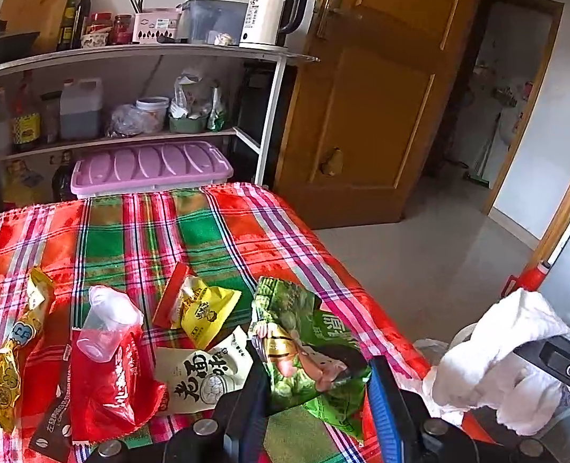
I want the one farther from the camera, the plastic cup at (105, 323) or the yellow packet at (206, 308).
In this photo, of the plastic cup at (105, 323) and the yellow packet at (206, 308), the more distant one is the yellow packet.
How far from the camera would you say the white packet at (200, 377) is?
From the viewpoint of this photo, the white packet at (200, 377) is 0.197 m away.
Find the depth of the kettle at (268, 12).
Seen from the camera, the kettle at (268, 12) lies at a depth of 0.765 m.
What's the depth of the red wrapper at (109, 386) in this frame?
The image puts the red wrapper at (109, 386) at a depth of 0.175 m.
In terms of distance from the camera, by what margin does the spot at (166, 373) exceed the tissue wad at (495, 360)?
With the tissue wad at (495, 360) set to zero depth, the spot at (166, 373) sits at 0.087 m.
